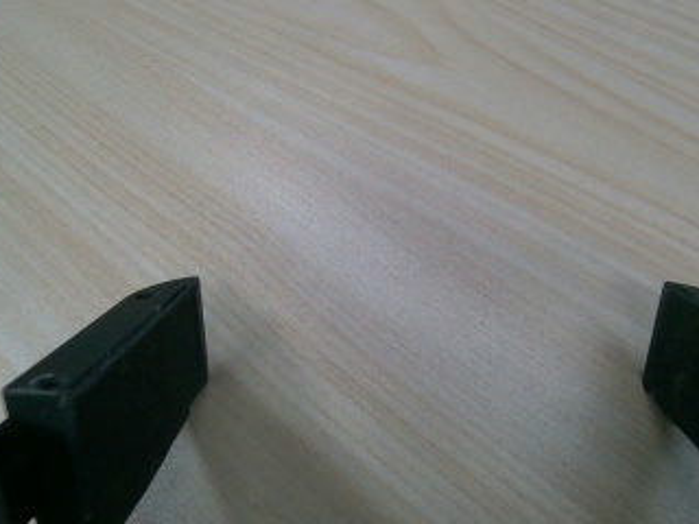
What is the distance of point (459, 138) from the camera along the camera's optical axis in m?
0.127

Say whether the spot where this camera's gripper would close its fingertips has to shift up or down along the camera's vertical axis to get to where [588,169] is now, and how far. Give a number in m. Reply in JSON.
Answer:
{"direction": "up", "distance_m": 0.031}

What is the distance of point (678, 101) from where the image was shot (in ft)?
0.426

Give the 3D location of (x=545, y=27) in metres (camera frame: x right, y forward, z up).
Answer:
(0.062, 0.146, 0.075)

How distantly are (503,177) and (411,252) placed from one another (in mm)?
33

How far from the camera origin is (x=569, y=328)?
0.101 metres

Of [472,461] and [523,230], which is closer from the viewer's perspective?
[472,461]

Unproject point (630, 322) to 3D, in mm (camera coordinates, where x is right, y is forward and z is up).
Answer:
(62, 101, -13)

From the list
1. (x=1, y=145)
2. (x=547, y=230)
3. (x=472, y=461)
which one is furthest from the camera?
(x=1, y=145)

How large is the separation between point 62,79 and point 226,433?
117mm

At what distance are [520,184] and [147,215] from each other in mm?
94

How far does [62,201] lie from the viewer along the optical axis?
4.87 inches

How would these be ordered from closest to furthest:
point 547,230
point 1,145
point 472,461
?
point 472,461
point 547,230
point 1,145

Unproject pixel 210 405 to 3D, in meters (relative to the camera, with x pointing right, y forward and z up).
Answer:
(-0.028, 0.098, -0.029)

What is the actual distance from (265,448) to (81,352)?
0.047m

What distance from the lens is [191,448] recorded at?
9.5 centimetres

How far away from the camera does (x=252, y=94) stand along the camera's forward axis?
0.452 feet

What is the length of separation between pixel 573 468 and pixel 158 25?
0.552ft

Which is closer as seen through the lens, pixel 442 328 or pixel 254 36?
pixel 442 328

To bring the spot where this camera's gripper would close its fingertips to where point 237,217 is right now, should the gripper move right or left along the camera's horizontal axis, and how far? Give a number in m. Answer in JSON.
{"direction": "left", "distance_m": 0.043}

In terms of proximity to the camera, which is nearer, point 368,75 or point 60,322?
point 60,322

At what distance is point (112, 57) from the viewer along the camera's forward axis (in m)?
0.148

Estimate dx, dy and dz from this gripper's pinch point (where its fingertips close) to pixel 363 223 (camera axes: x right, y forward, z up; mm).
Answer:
(-12, 4, 16)

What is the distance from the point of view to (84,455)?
0.173 feet

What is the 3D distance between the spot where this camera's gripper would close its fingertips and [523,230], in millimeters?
30

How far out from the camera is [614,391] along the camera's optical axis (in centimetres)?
9.4

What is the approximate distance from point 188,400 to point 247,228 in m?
0.048
